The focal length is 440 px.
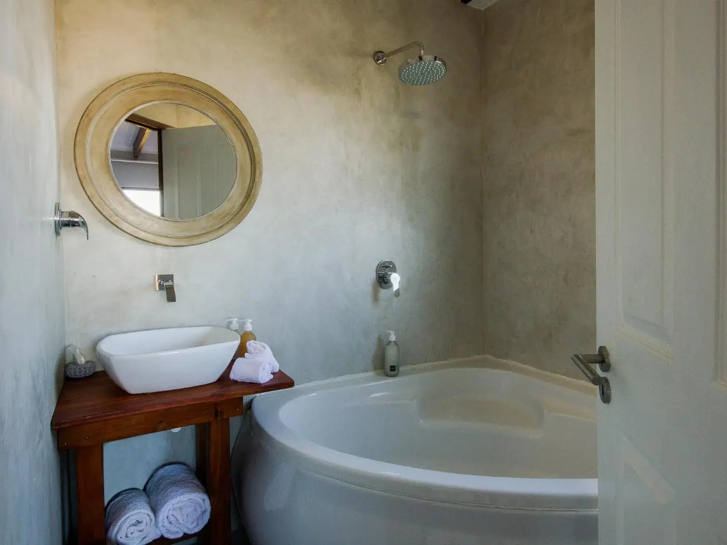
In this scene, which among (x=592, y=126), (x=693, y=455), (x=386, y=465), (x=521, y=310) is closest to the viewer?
(x=693, y=455)

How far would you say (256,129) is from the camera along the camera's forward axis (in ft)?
6.38

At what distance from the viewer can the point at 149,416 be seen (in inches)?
53.3

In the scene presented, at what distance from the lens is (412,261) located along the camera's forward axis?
2.40 metres

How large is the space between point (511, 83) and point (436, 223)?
85 cm

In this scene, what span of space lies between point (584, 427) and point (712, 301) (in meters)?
1.53

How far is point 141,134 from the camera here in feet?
5.64

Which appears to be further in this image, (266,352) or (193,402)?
(266,352)

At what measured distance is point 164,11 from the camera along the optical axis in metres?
1.73

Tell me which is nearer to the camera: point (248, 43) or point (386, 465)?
point (386, 465)

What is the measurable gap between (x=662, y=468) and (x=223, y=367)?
4.17ft

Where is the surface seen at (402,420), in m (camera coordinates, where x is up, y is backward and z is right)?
(-0.73, -2.16, 0.19)

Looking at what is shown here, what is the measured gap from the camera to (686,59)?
1.95 ft

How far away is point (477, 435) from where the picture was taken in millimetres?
2182

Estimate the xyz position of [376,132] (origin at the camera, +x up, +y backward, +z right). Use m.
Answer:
(0.72, -2.26, 0.06)

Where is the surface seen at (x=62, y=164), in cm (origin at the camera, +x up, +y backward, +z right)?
(40, -157, -111)

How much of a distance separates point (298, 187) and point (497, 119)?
1.23 meters

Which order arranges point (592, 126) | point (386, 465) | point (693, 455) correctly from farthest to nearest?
point (592, 126)
point (386, 465)
point (693, 455)

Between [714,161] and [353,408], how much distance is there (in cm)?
178

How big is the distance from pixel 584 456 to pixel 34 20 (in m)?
2.35

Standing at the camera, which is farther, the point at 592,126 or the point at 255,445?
the point at 592,126

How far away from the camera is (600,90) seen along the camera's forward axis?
2.90ft

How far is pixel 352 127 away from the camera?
2.19 m
